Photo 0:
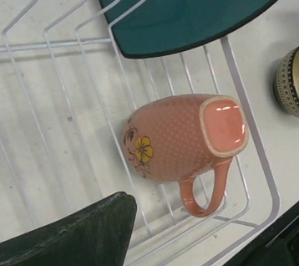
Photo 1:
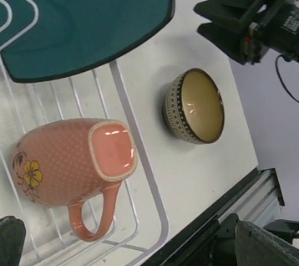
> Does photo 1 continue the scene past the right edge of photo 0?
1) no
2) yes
2
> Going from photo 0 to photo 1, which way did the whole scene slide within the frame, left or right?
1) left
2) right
1
